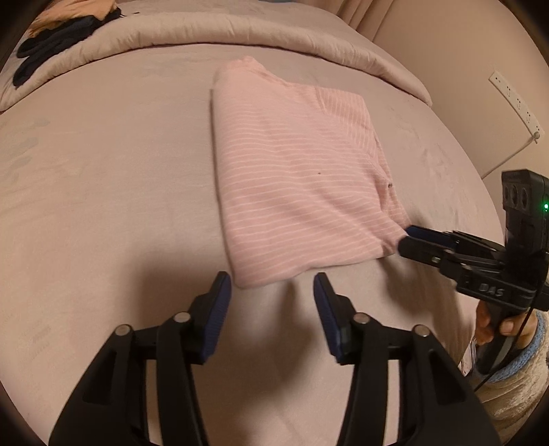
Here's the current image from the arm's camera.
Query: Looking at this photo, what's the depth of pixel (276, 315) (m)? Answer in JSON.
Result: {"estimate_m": 0.13}
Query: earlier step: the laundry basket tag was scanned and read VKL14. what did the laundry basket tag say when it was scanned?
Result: the laundry basket tag read VKL14.
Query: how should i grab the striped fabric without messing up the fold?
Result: pinch the layers together gently
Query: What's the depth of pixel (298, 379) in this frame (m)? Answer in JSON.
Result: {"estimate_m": 0.11}
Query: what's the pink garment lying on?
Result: on the pale bed sheet
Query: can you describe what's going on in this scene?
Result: a folded pink striped garment is lying on a pale bed, with black gripper jaws reaching in from the bottom. on the right, a hand is holding another black gripper up to the garment's edge. there's rolled-back bedding along the top and a socket strip on the wall.
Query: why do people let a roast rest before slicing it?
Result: so it keeps its juices
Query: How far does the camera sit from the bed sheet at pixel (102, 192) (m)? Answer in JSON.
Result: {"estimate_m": 0.12}
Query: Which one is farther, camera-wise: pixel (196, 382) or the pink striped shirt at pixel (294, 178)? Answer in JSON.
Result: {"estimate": "pink striped shirt at pixel (294, 178)"}
